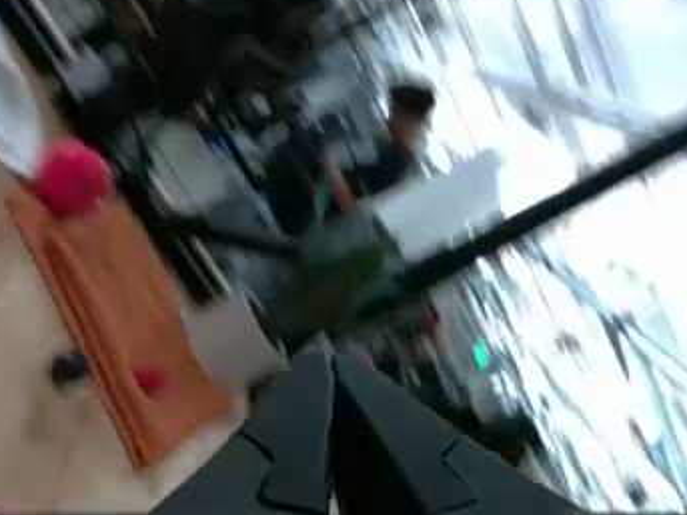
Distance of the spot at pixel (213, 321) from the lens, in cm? Looks like 67.4cm.
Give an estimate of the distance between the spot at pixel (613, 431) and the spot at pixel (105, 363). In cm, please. Approximately 370.0cm.
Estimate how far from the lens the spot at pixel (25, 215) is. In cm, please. Looks like 46.3cm.
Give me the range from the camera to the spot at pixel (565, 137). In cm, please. Depth: 352.0cm.
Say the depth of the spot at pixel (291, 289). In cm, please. Approximately 67.4cm.
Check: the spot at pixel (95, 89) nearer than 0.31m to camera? No
